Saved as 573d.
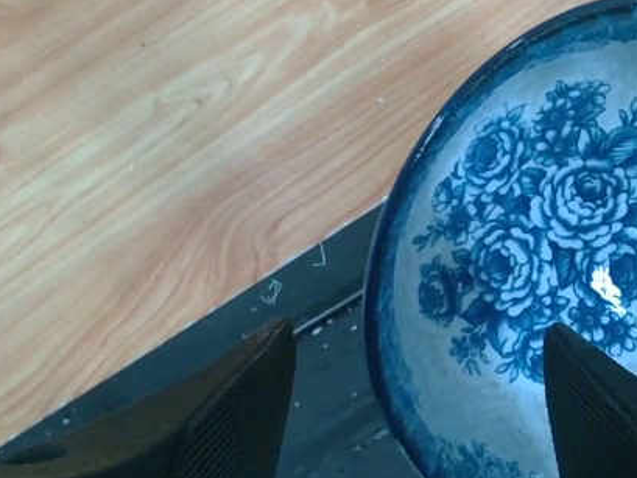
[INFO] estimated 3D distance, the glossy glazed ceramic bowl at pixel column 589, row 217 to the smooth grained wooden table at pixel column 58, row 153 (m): 0.24
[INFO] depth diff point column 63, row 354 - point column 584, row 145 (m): 0.18
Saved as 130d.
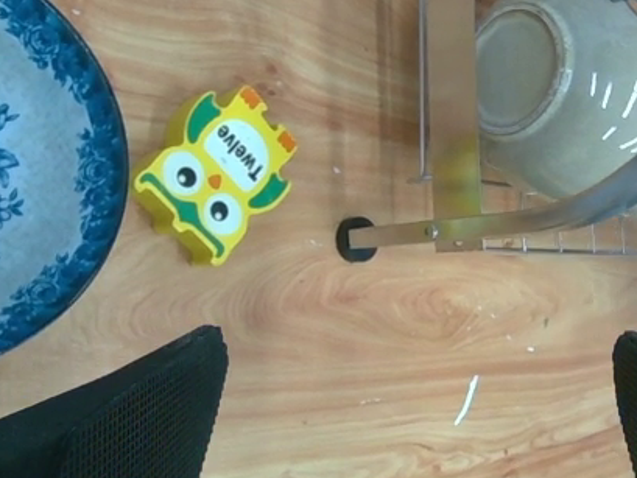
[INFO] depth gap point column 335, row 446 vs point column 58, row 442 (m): 0.25
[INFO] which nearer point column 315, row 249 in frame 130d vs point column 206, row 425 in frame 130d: point column 206, row 425 in frame 130d
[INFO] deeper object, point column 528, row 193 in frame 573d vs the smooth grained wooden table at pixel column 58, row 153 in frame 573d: smooth grained wooden table at pixel column 58, row 153 in frame 573d
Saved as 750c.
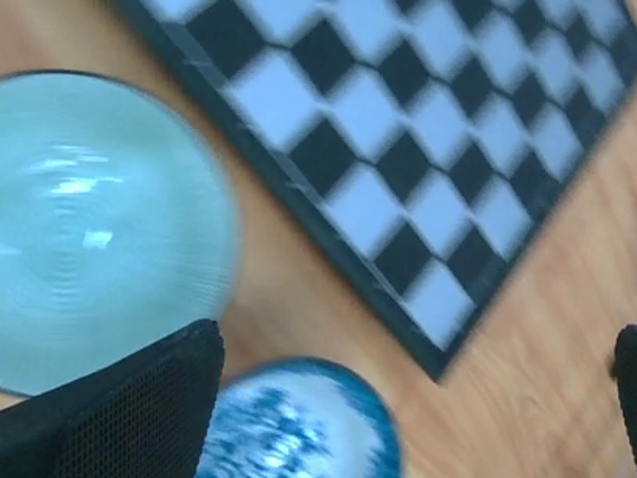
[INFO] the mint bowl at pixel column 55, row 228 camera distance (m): 0.24
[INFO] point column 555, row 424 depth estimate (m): 0.45
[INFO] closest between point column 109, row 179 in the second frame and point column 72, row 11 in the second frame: point column 109, row 179 in the second frame
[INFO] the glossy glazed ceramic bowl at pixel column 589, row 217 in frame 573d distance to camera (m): 0.17
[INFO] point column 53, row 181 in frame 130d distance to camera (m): 0.23
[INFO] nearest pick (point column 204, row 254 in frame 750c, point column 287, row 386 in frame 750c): point column 204, row 254 in frame 750c
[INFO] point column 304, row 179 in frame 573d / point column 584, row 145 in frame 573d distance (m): 0.16
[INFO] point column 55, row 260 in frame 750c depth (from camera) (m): 0.24
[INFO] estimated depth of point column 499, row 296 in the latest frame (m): 0.40
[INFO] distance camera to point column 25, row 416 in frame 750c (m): 0.10
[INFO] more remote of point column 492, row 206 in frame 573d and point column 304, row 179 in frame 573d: point column 304, row 179 in frame 573d
